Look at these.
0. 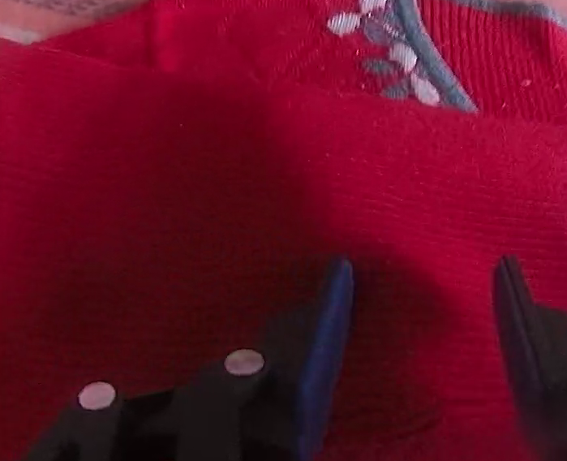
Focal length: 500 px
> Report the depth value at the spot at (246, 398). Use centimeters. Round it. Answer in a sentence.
The estimated depth of the spot at (246, 398) from the camera is 8 centimetres.
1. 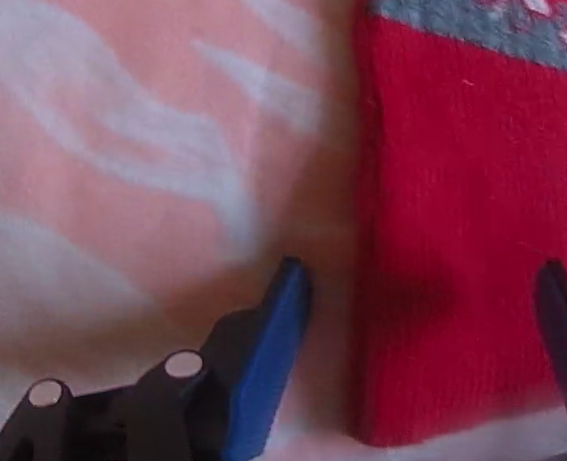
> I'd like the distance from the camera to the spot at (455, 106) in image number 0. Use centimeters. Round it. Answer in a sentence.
Looking through the camera, the spot at (455, 106) in image number 0 is about 18 centimetres away.
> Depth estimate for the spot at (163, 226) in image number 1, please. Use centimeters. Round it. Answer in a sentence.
The spot at (163, 226) in image number 1 is at a depth of 12 centimetres.
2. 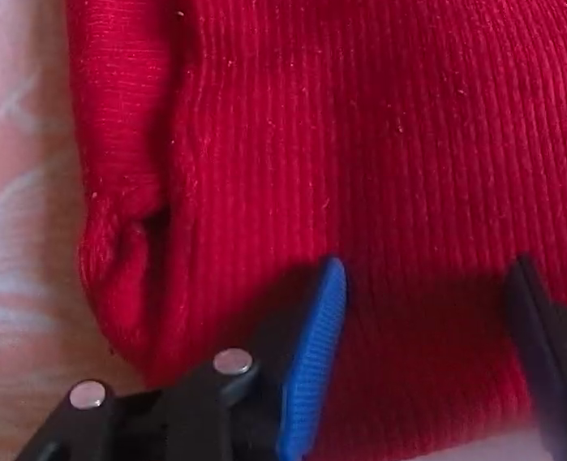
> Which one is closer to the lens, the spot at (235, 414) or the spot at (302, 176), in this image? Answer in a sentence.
For the spot at (235, 414) versus the spot at (302, 176), closer to the camera is the spot at (235, 414).
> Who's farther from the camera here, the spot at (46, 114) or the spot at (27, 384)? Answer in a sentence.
In terms of distance to the camera, between the spot at (46, 114) and the spot at (27, 384) the larger belongs to the spot at (46, 114).
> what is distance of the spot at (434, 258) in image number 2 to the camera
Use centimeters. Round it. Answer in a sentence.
The camera sees the spot at (434, 258) in image number 2 at a depth of 12 centimetres.
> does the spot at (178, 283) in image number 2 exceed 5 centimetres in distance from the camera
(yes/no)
Yes.
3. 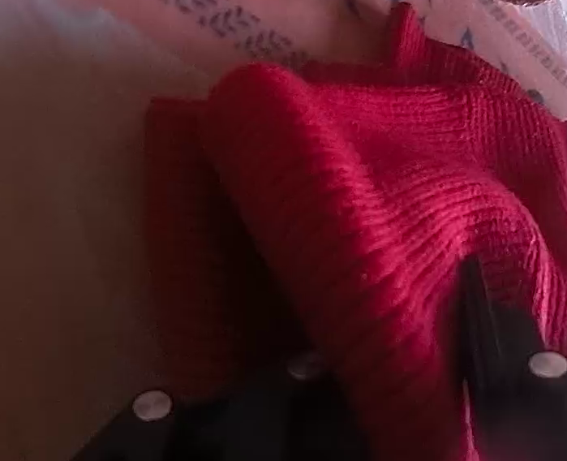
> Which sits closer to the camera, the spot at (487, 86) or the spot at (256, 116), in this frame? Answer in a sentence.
Measured from the camera, the closer of the spot at (487, 86) and the spot at (256, 116) is the spot at (256, 116).
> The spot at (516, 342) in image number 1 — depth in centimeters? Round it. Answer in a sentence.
The distance from the camera to the spot at (516, 342) in image number 1 is 13 centimetres.
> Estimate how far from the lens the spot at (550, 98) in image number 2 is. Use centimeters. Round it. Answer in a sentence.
The photo places the spot at (550, 98) in image number 2 at a depth of 12 centimetres.
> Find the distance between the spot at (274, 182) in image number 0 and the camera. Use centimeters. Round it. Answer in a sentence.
Seen from the camera, the spot at (274, 182) in image number 0 lies at a depth of 15 centimetres.
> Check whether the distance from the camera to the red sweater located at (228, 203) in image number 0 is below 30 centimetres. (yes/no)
Yes.
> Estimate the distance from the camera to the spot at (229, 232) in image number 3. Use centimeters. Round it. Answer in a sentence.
Measured from the camera, the spot at (229, 232) in image number 3 is 11 centimetres away.
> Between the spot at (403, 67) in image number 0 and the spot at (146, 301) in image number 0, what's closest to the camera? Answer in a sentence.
Weighing the spot at (403, 67) in image number 0 against the spot at (146, 301) in image number 0 for camera distance, the nearer is the spot at (146, 301) in image number 0.
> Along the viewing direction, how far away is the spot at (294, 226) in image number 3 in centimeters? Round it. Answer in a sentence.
Relative to the camera, the spot at (294, 226) in image number 3 sits at a depth of 9 centimetres.
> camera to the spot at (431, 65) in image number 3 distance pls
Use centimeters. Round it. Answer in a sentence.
The spot at (431, 65) in image number 3 appears at a camera distance of 17 centimetres.
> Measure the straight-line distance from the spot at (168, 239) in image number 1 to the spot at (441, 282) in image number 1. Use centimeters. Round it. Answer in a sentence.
The actual distance between the spot at (168, 239) in image number 1 and the spot at (441, 282) in image number 1 is close to 7 centimetres.
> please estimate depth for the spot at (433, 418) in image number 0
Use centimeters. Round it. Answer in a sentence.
Relative to the camera, the spot at (433, 418) in image number 0 sits at a depth of 13 centimetres.
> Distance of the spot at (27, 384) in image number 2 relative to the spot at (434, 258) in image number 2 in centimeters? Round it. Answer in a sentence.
In the real scene, the spot at (434, 258) in image number 2 and the spot at (27, 384) in image number 2 are separated by 12 centimetres, point to point.
